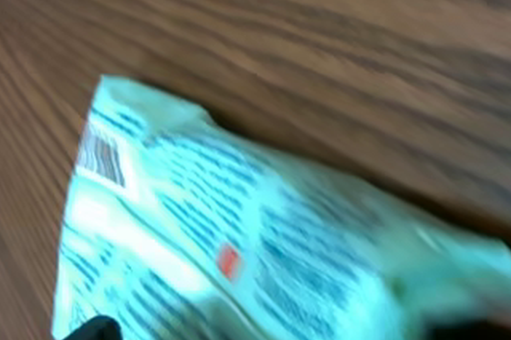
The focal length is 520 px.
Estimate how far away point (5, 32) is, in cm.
22.8
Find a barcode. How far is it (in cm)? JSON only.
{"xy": [99, 154], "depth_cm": 13.6}
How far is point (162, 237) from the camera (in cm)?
11.7
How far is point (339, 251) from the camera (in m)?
0.090
